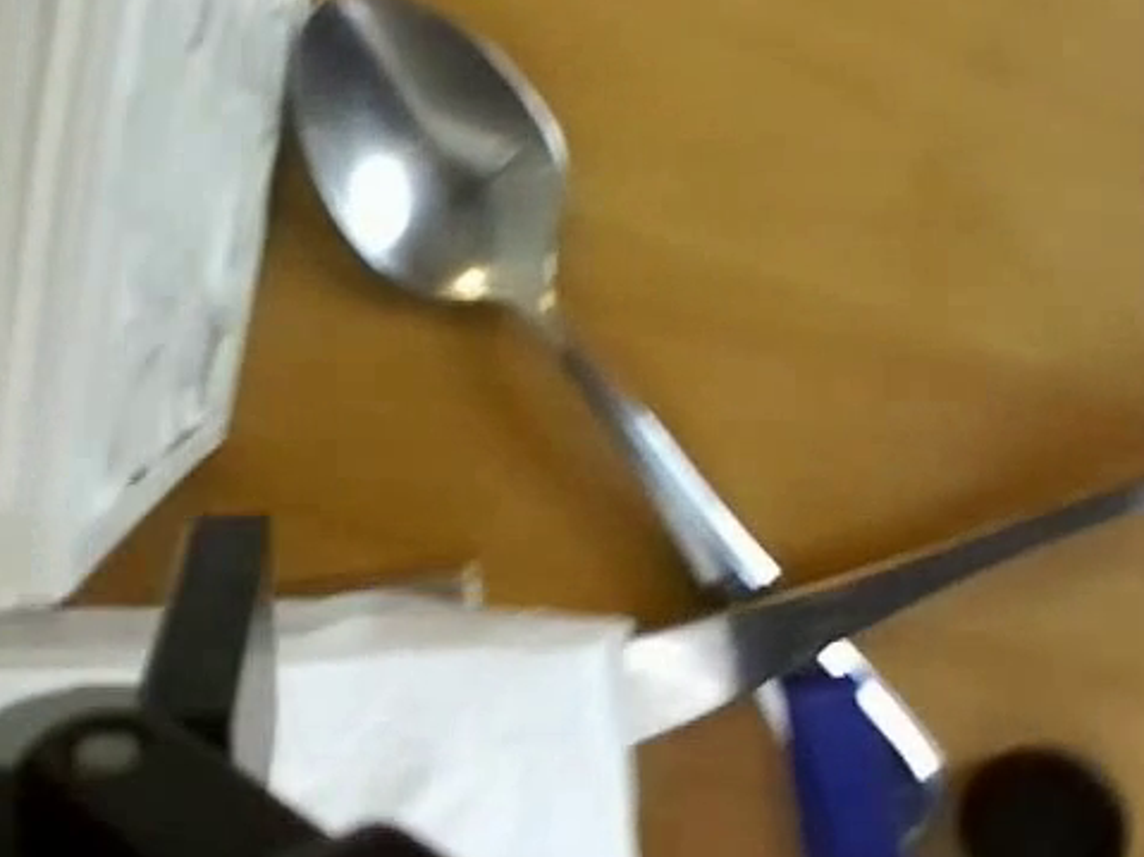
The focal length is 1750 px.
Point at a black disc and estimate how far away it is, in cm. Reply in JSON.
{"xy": [1042, 831], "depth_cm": 33.8}
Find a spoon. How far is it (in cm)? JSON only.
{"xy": [426, 142], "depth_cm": 32.2}
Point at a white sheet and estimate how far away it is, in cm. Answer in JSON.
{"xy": [462, 750], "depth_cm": 26.0}
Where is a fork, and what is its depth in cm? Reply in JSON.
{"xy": [1035, 533], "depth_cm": 33.6}
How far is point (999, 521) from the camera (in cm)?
33.8
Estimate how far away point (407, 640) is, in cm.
25.3
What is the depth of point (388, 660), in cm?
25.2
